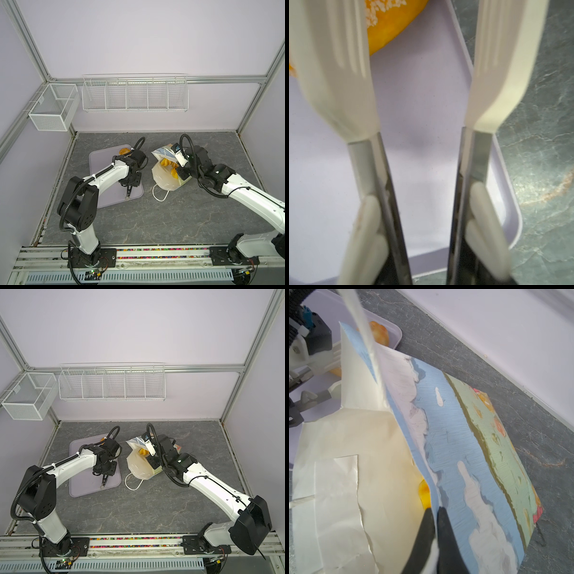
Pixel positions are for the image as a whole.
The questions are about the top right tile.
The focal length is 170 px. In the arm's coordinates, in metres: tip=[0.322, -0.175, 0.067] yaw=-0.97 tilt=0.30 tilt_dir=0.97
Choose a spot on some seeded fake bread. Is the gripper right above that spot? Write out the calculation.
Seeded fake bread: at (390, 22)
Going straight down, the gripper lands at: (429, 186)
Error right in the picture ~ -0.020 m
Error up in the picture ~ 0.108 m
Picture right, in the arm's axes = (cos(yaw), sin(yaw)) = (cos(-0.97), sin(-0.97)) = (0.565, -0.825)
Picture up, in the arm's axes = (-sin(yaw), cos(yaw)) = (0.825, 0.565)
Move = error right * picture right + error up * picture up = -0.020 * (0.565, -0.825) + 0.108 * (0.825, 0.565) = (0.078, 0.078) m
Goal = tip + move = (0.322, -0.175) + (0.078, 0.078) = (0.400, -0.097) m
Distance to move = sqrt(0.078**2 + 0.078**2) = 0.110 m
Lined up (within 0.02 m)? 0.110 >= 0.02, so no
